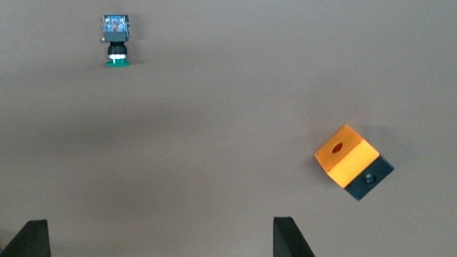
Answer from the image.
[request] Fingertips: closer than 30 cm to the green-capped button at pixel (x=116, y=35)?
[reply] Nope
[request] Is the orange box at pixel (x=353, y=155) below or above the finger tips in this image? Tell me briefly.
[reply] The orange box at pixel (x=353, y=155) appears above the finger tips in the image.
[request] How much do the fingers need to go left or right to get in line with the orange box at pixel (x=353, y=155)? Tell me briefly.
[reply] 25.0 cm to the right, roughly.
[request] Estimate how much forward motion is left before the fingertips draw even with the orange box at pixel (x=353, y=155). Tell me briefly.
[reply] 36.4 cm along the approach axis.
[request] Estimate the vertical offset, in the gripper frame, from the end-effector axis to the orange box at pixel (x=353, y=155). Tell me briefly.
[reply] The gripper should go 8.1 cm down.
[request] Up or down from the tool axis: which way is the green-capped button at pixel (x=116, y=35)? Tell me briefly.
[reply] Move up.
